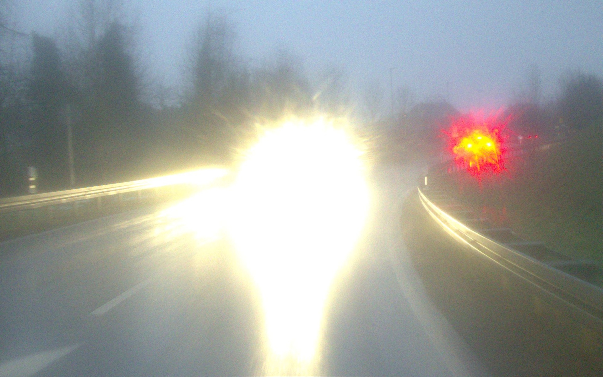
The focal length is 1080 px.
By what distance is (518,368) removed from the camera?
333 inches

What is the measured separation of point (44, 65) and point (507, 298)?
202ft

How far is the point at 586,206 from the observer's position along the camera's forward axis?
930 inches

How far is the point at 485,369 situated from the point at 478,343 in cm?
128

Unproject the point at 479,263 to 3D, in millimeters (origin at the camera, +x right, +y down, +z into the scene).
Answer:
(2739, 1194, 16404)

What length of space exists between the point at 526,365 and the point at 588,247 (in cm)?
1165

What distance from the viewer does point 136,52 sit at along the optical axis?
3777 cm

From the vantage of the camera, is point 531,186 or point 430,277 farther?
point 531,186

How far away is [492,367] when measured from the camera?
8431 mm

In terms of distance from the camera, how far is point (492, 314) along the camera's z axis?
11.5 metres

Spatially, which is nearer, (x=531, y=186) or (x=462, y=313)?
(x=462, y=313)

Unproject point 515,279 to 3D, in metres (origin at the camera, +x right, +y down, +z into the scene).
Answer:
(2.51, 1.10, 12.53)

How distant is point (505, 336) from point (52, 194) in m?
14.5

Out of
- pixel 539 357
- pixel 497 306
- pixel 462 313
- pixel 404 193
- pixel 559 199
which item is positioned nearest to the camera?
pixel 539 357

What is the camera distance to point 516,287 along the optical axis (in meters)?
12.4

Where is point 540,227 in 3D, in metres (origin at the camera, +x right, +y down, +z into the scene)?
(5.54, 0.98, 24.77)

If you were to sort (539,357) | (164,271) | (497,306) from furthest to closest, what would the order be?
(164,271) > (497,306) > (539,357)

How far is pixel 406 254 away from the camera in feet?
58.3

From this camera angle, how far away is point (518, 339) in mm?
9782

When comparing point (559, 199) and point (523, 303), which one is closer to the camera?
point (523, 303)

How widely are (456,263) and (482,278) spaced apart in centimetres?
235

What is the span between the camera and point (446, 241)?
21738 millimetres

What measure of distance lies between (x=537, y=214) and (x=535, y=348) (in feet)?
63.7
